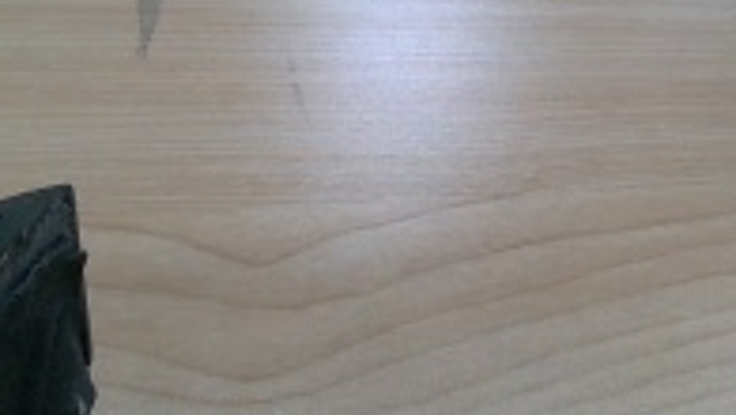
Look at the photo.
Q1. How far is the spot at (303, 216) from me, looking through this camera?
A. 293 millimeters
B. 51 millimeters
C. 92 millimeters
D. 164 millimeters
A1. D. 164 millimeters

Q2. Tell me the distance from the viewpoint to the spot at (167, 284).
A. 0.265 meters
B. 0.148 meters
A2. B. 0.148 meters

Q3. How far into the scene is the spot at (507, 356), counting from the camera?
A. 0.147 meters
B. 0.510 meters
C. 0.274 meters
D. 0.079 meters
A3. A. 0.147 meters

